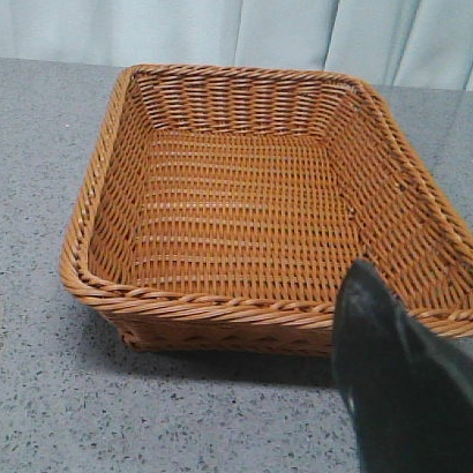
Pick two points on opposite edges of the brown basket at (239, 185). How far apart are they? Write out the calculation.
Actual size ≈ 24.3 cm
Edges: (77, 204), (458, 216)
Apparent size = √((458 − 77)² + (216 − 204)²) = 381 px
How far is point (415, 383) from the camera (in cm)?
8.3
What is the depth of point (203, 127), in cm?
56.4
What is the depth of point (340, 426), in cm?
30.5
